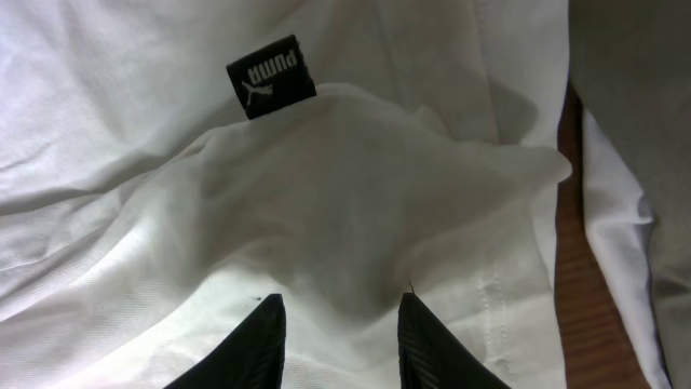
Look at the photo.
the small black cloth label at (270, 75) left or right of hand ... Left.
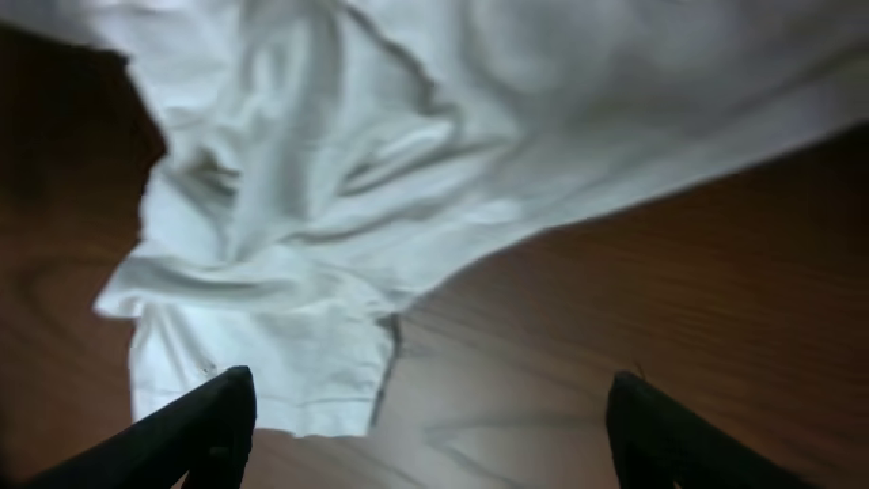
the T-shirt at (406, 150) left or right of hand ... Left.
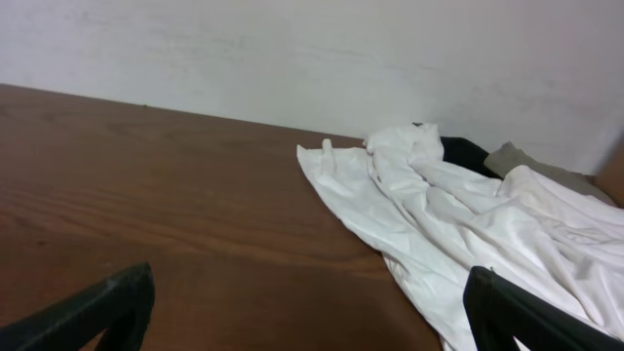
the clothes at (468, 234) left or right of hand ... Right.
